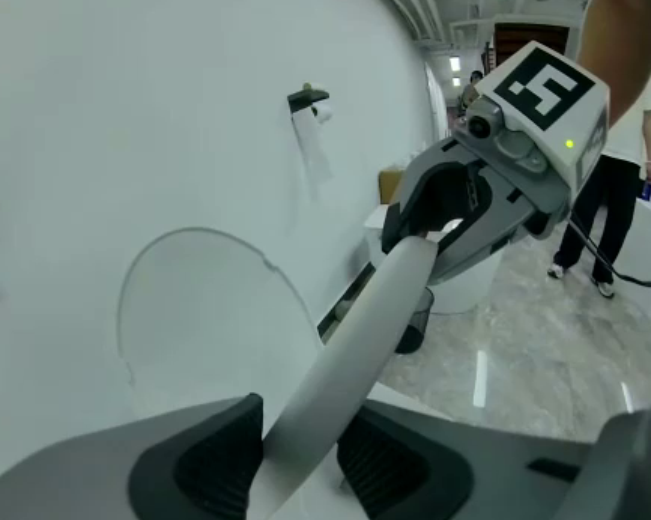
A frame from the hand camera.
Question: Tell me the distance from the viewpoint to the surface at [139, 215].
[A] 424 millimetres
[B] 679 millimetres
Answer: A

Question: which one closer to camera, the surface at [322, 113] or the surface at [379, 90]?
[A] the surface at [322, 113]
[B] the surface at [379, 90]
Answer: A

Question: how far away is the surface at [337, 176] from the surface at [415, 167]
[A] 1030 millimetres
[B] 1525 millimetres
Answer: A

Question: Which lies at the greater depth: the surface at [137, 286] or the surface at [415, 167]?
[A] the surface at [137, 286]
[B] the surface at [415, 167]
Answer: A

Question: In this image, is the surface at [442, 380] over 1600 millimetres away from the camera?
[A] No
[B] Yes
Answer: A

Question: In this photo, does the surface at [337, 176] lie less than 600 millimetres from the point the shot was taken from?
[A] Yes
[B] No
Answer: B

